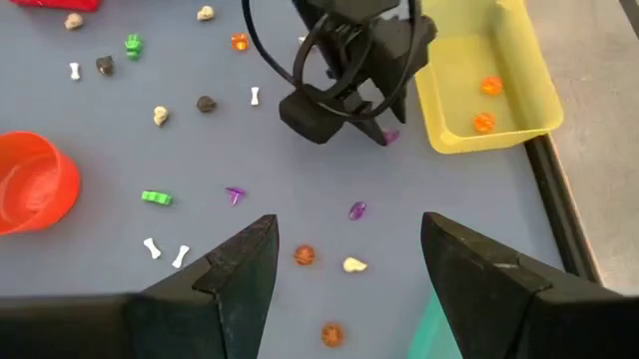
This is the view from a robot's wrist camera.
Question: Once the photo is flipped left to right, which side of the frame holds the yellow tray at (484, 46), left or right?
Answer: Left.

Question: If the camera had to face the yellow tray at (484, 46) squarely, which way would it rotate, right or left?
Answer: Right.

